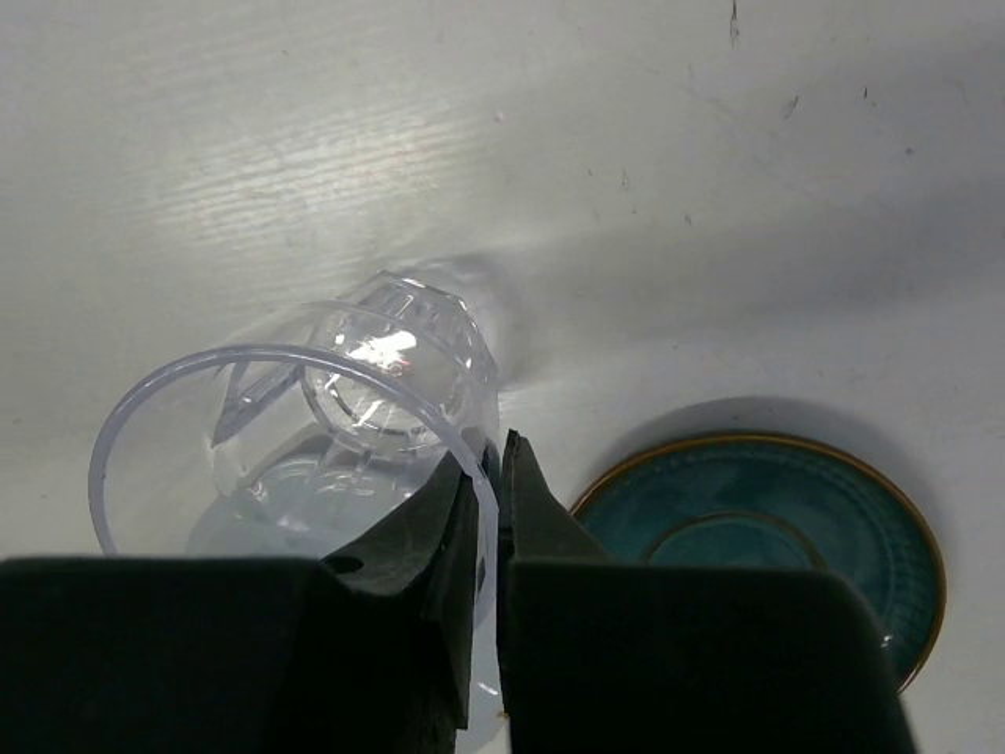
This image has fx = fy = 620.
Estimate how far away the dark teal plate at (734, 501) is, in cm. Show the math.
Real size ≈ 12.0 cm
Edges: (631, 459), (944, 604)
Size in pixels = √((944 - 631)² + (604 - 459)²) = 345 px
Depth = focal length × real size / size in pixels = 620 × 12.0 / 345 = 21.6 cm
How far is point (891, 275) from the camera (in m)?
0.188
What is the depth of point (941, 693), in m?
0.239
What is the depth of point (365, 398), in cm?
20.4
